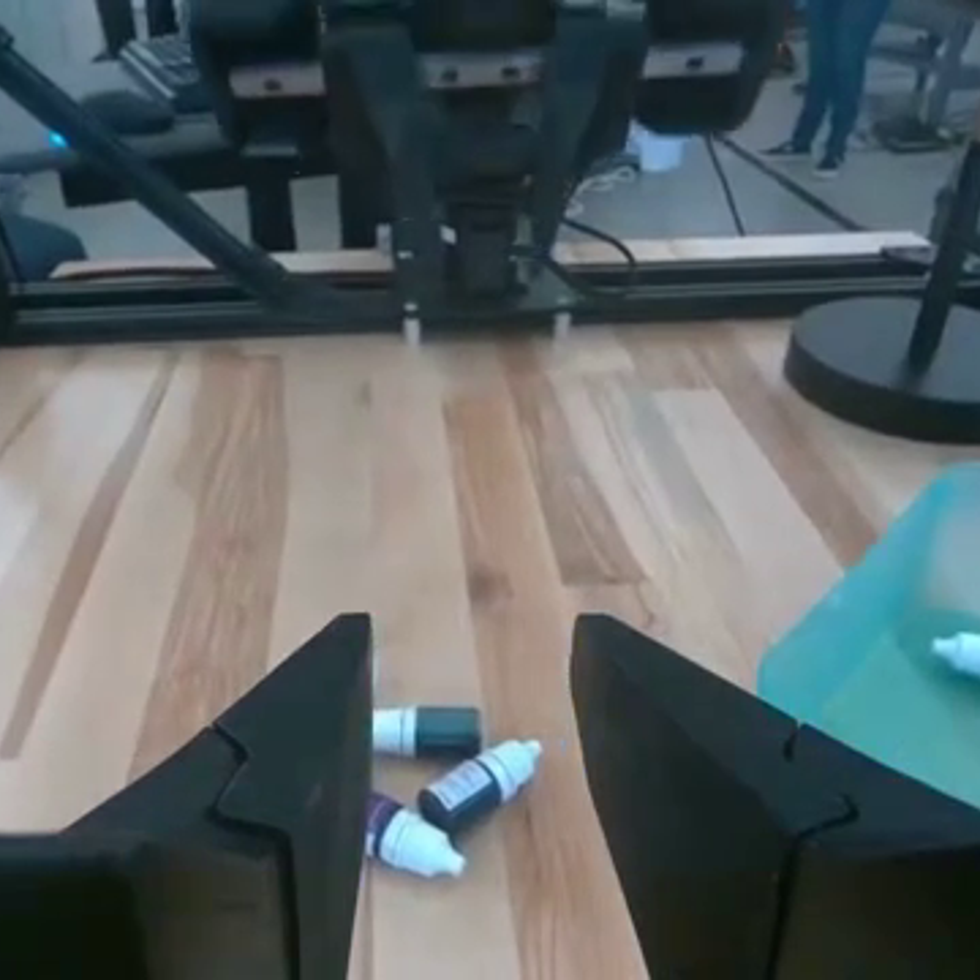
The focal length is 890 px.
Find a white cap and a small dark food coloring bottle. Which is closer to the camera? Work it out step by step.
White cap: pixel (415, 847), depth ≈ 28.0 cm
Small dark food coloring bottle: pixel (431, 733), depth ≈ 31.6 cm
Depths: 28.0 < 31.6
Closer to the camera: white cap
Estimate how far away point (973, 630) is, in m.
0.37
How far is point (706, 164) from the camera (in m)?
3.86
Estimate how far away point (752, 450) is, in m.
0.50
